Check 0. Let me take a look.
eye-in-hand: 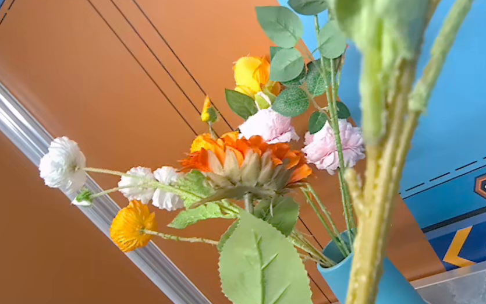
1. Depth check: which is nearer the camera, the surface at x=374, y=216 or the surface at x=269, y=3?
The surface at x=374, y=216.
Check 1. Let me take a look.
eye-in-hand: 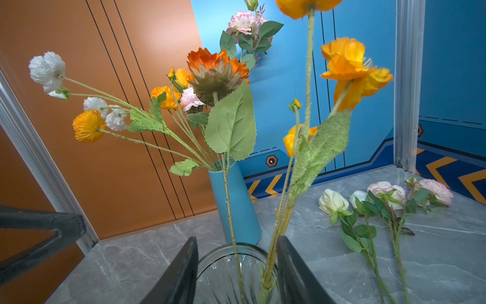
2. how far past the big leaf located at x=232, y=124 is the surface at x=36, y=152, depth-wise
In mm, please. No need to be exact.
344 mm.
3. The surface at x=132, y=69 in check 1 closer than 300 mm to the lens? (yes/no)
No.
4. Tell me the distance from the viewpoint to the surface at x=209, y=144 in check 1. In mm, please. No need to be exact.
217 mm.
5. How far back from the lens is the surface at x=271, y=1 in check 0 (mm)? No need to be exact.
572 mm.
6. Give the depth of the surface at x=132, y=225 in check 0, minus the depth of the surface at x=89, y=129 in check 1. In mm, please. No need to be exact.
231 mm.
